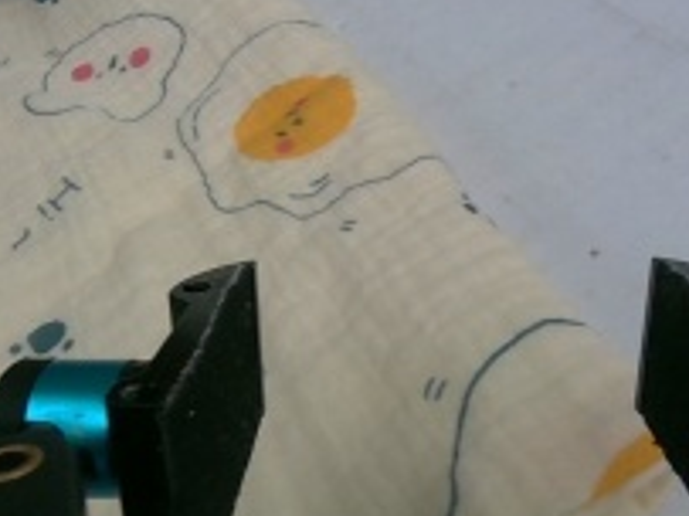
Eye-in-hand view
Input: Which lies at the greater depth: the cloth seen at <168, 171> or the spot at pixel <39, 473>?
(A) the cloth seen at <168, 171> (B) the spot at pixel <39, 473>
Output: (A)
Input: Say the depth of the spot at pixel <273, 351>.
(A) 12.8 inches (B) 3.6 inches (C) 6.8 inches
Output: (C)
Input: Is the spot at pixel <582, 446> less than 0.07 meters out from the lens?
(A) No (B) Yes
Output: (A)
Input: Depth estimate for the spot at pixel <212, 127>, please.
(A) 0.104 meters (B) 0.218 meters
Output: (B)
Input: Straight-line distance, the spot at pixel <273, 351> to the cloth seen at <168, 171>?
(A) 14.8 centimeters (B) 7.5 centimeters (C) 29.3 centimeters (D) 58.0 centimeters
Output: (B)
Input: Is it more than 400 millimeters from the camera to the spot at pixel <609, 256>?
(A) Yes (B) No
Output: (B)
